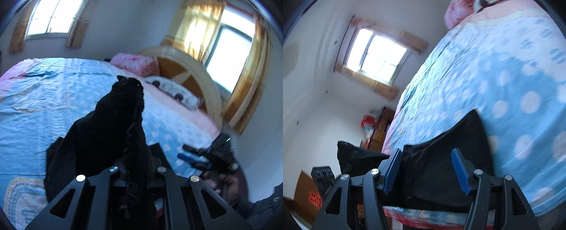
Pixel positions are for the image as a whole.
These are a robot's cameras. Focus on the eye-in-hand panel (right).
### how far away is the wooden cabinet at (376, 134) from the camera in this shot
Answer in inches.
about 80.7 inches

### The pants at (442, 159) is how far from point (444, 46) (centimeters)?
about 83.6 centimeters

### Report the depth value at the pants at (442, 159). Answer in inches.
about 8.3 inches

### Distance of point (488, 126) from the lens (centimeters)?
about 15.3 centimeters

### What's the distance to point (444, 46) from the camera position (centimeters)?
about 69.9 centimeters

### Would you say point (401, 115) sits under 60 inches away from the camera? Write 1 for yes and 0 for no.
1

